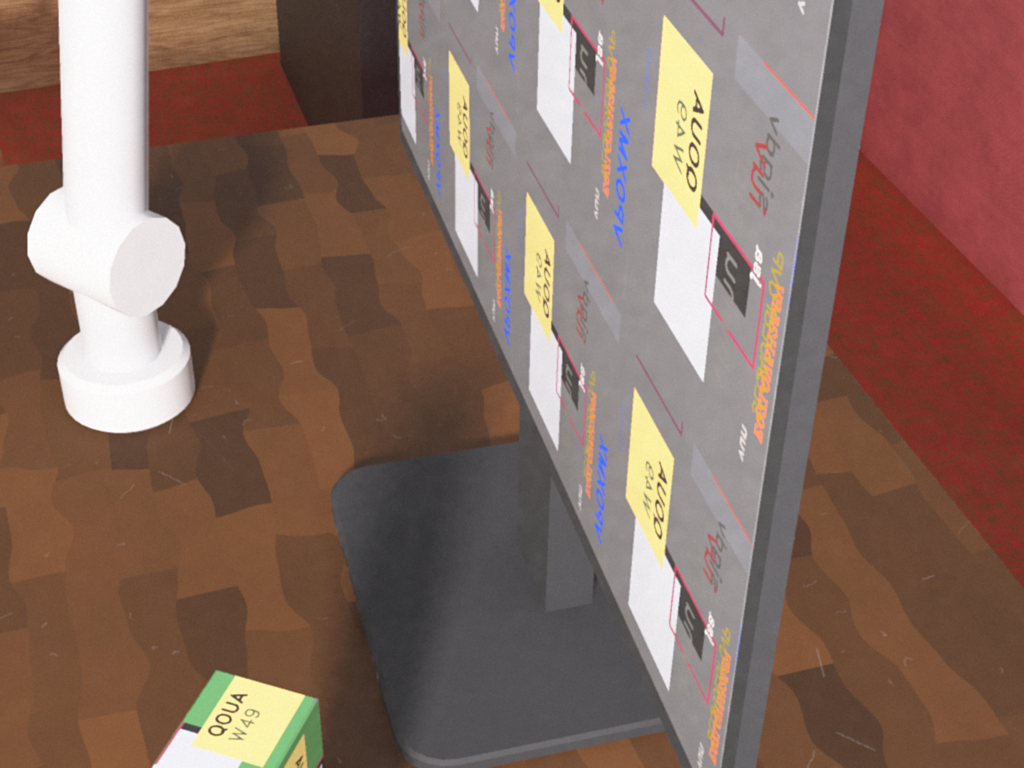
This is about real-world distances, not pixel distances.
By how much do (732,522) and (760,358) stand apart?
0.214 ft

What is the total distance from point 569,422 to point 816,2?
1.012 feet

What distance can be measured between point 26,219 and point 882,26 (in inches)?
79.37

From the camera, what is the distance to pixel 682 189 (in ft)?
1.60

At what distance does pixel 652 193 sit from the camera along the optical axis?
1.694 feet

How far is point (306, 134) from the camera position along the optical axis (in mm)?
1227

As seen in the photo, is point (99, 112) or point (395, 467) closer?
point (99, 112)

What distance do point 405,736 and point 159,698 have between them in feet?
0.41

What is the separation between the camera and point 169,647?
0.80 metres

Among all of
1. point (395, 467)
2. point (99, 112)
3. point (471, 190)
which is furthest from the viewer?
point (395, 467)

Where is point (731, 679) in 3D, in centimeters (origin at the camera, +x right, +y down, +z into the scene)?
(7.1, 9.5, 51.1)

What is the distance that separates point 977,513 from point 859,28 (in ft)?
6.19

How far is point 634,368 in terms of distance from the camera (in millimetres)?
564

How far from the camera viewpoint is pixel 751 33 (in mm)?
419

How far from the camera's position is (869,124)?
2900 mm

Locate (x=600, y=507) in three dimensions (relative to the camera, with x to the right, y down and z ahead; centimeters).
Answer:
(3.5, 5.0, 63.6)

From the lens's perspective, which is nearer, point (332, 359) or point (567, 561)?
point (567, 561)

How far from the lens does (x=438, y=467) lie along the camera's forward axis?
897 mm

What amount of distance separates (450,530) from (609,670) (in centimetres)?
12.8

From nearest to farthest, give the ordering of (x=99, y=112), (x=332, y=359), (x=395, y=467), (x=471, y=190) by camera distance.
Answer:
1. (x=471, y=190)
2. (x=99, y=112)
3. (x=395, y=467)
4. (x=332, y=359)

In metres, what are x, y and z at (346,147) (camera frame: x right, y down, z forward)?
(-0.126, -0.181, 1.212)

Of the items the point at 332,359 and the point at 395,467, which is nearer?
the point at 395,467

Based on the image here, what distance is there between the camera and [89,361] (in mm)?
926
